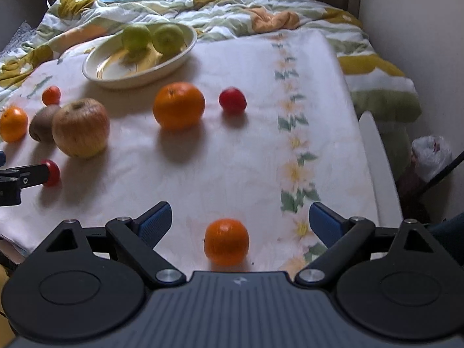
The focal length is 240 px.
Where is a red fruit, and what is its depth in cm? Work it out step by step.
Position in the image: (233, 102)
Edge pixels: (225, 89), (240, 113)
Size in the image = sqrt((240 - 225)^2 + (113 - 89)^2) = 28 px
True size: about 3.3 cm
Depth = focal length * true size / size in the image = 240 * 3.3 / 28 = 28.3 cm
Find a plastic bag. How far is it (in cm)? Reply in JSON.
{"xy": [431, 152], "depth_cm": 56.0}
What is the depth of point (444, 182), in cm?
55.4
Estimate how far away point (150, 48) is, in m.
0.39
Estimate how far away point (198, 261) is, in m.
0.18
